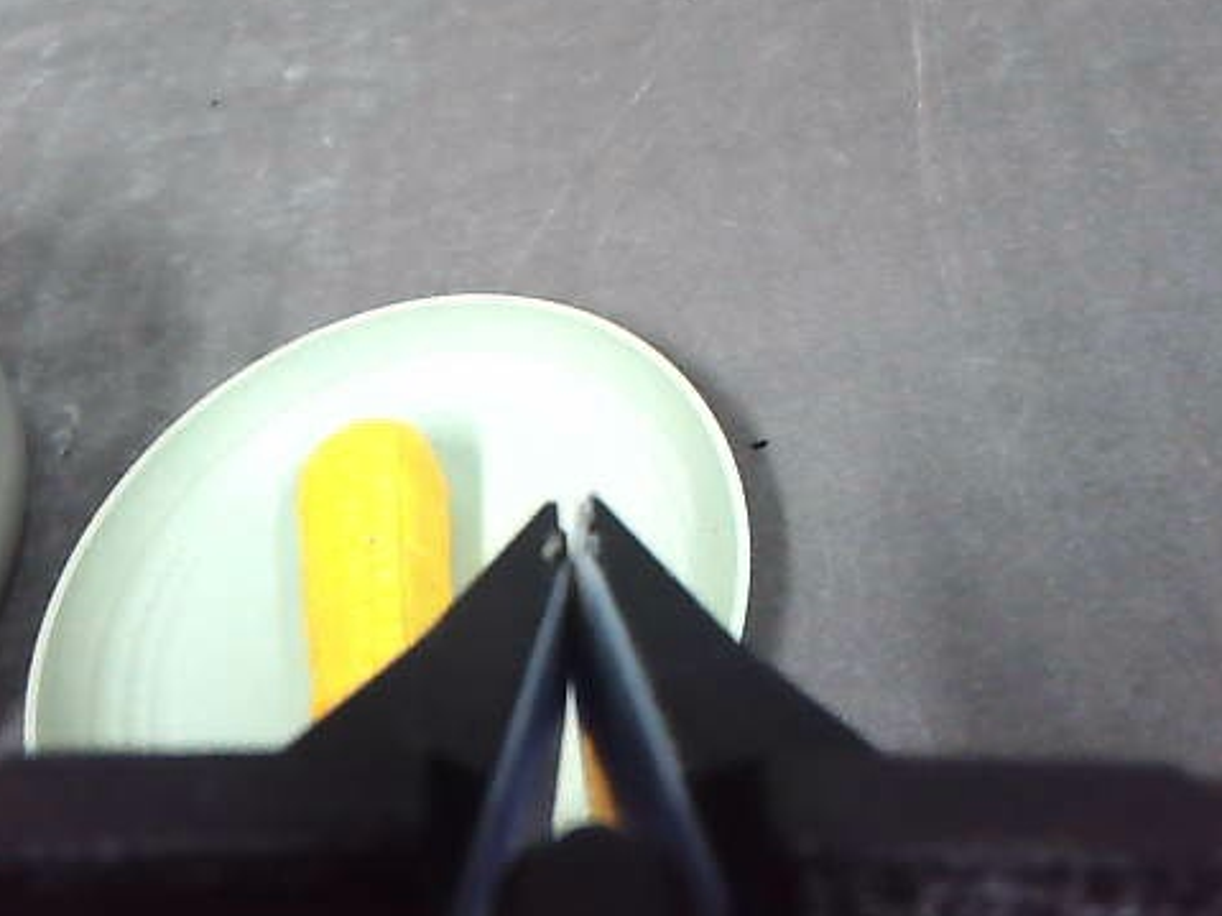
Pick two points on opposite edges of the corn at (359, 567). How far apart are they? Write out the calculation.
Physical span ≈ 4.1 cm
Endpoints: (300, 571), (452, 563)
Apparent span = √((452 − 300)² + (571 − 563)²) = 152 px
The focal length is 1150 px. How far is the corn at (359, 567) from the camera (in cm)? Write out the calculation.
Distance = focal length × physical span ÷ apparent span = 1150 × 4.1 ÷ 152 = 31.0 cm
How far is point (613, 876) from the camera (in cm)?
7.4
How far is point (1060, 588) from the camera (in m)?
0.289
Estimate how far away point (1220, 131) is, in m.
0.374
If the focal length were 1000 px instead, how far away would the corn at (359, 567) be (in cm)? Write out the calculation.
Distance = focal length × physical span ÷ apparent span = 1000 × 4.1 ÷ 152 = 27.0 cm
